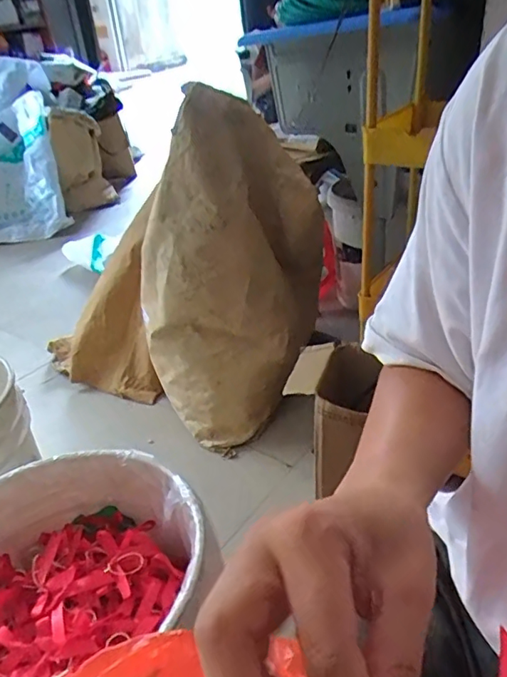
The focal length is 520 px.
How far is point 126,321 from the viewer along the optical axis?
4.339ft

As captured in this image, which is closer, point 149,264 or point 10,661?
point 10,661

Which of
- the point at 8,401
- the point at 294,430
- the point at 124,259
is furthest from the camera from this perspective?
the point at 124,259

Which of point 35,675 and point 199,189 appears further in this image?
point 199,189

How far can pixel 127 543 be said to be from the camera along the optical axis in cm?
58.0

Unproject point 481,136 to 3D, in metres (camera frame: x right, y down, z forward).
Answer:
(0.107, -0.094, 0.243)

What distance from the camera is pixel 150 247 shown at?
1.013 meters

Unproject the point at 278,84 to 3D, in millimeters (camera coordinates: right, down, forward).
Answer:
(53, -533, 1093)

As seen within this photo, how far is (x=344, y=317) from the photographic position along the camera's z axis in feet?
4.495

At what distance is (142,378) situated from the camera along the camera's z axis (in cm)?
127.8

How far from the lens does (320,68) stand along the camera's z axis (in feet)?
3.411

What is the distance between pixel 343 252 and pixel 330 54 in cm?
60.2

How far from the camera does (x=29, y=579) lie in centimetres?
54.9

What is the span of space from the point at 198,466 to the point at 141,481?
1.518ft

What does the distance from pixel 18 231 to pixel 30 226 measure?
68 mm

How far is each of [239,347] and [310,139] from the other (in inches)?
19.83

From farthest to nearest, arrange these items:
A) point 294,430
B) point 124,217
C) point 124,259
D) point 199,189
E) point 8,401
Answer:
1. point 124,217
2. point 124,259
3. point 294,430
4. point 199,189
5. point 8,401

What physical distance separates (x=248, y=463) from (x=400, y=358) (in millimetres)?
744

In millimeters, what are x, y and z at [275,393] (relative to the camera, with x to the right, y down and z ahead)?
(46, 116, 1104)

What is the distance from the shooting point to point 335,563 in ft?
0.598

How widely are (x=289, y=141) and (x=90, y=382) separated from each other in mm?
748

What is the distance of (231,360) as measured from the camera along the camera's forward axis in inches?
42.50

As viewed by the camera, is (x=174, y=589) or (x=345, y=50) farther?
(x=345, y=50)
